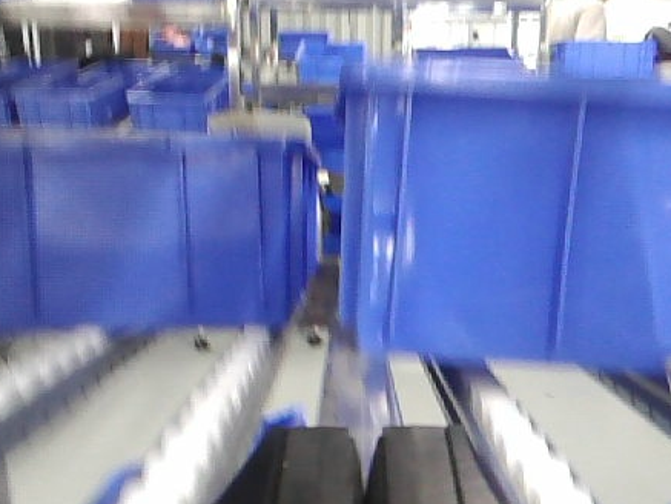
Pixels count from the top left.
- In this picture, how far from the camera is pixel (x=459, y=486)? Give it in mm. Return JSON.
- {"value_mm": 90}
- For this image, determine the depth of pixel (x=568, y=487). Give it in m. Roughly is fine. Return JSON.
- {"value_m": 0.34}
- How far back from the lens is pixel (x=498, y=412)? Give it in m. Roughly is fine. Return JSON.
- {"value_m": 0.42}
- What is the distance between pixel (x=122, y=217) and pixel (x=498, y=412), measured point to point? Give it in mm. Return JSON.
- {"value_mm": 377}
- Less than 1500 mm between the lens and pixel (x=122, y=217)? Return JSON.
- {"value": true}
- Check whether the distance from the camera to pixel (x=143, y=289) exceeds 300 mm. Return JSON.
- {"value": true}
